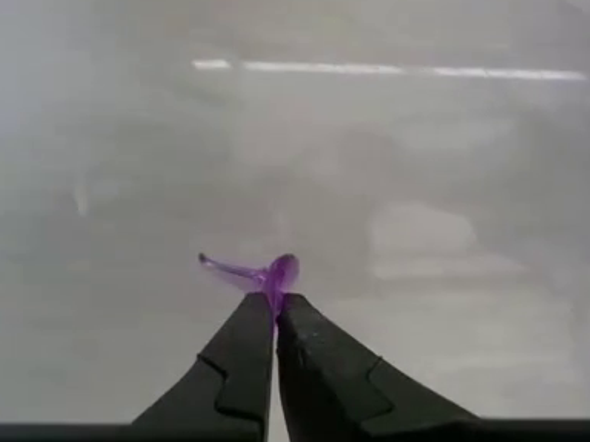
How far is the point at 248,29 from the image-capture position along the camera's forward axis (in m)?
0.13

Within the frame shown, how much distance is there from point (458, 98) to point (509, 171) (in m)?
0.03

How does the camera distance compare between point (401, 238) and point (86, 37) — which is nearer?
point (86, 37)

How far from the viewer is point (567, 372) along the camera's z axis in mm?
169

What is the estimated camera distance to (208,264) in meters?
0.14

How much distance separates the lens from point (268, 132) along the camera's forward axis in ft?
0.44

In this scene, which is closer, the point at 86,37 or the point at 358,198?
the point at 86,37

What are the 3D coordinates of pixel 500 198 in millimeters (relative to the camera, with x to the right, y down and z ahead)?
(59, -6, 153)

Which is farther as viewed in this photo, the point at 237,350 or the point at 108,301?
the point at 108,301

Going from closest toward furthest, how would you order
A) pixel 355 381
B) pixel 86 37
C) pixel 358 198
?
pixel 355 381, pixel 86 37, pixel 358 198

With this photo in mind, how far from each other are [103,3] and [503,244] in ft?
0.42

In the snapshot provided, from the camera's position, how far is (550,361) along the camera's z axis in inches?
6.55

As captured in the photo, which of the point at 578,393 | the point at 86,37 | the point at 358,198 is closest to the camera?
the point at 86,37

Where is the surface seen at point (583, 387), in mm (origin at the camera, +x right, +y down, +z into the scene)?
(92, 54, 171)

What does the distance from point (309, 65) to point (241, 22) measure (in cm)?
2.1

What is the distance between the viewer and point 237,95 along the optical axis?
0.13m

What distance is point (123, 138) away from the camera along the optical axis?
4.91 inches

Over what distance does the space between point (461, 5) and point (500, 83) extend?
2.4 centimetres

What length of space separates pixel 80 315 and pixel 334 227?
73mm

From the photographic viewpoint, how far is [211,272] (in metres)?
0.14

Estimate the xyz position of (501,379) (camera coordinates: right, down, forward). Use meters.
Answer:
(0.064, 0.050, 0.163)

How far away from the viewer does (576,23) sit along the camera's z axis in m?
0.15

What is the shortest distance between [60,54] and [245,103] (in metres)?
0.05
